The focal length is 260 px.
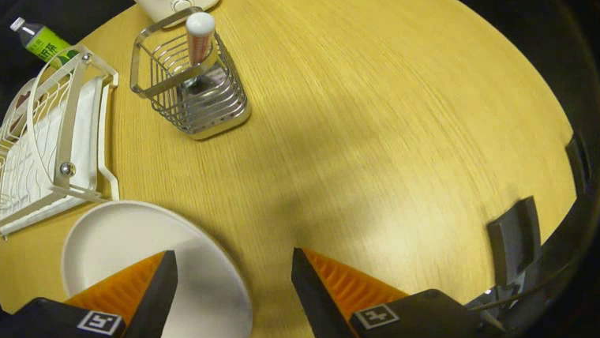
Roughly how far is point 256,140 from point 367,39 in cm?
18.9

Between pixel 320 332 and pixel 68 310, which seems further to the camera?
pixel 320 332

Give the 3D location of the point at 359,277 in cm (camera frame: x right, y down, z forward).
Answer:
(3.3, 6.1, 11.6)

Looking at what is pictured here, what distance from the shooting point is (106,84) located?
305 mm

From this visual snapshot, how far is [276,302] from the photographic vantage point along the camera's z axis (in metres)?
0.181

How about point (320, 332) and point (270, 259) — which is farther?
point (270, 259)

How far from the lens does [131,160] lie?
9.95 inches

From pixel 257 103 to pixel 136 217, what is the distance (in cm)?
17.2

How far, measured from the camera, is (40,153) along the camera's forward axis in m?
0.278

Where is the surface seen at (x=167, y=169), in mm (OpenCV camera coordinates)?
(-135, 2, 241)

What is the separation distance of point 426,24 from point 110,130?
0.453 m

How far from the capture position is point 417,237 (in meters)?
0.182

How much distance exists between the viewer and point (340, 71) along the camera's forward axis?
24.5 centimetres

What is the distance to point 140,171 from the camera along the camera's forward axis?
246mm

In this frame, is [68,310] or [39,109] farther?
[39,109]

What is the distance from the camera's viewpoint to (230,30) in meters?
0.304

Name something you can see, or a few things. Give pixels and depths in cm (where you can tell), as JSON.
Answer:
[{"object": "wire basket", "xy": [188, 89]}, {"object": "empty white dish rack", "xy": [38, 152], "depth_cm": 13.4}, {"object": "white plate", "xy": [133, 255], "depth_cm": 20.0}, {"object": "spoon", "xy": [198, 37]}]

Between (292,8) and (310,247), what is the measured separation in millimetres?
345
